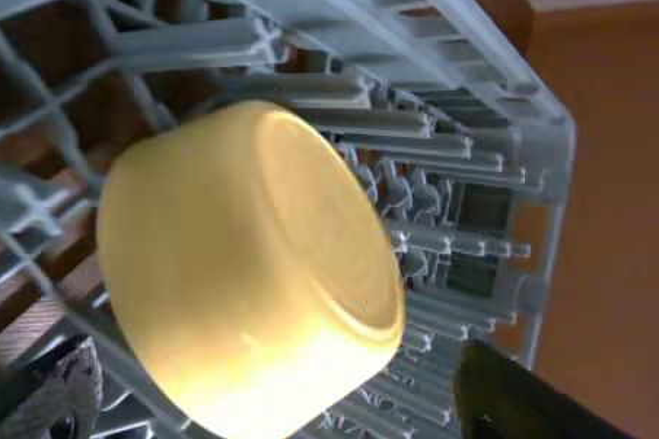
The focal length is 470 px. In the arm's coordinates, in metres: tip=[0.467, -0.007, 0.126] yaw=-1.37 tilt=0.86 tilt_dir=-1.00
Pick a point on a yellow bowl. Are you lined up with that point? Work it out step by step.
Yellow bowl: pixel (252, 270)
Where the gripper would land if lowered vertically: (136, 297)
Gap right in the picture ≈ 0.021 m
Gap up in the picture ≈ 0.009 m
Picture right, in the arm's axes = (cos(yaw), sin(yaw)) = (cos(-1.37), sin(-1.37)) = (0.199, -0.980)
Picture up, in the arm's axes = (-sin(yaw), cos(yaw)) = (0.980, 0.199)
Move = gap right × picture right + gap up × picture up = 0.021 × (0.199, -0.980) + 0.009 × (0.980, 0.199) = (0.013, -0.019) m
Goal = tip + move = (0.467, -0.007) + (0.013, -0.019) = (0.480, -0.026) m
Length of the move = √(0.013² + (-0.019)²) = 0.023 m
Lined up (within 0.02 m)? 0.023 ≥ 0.02, so no
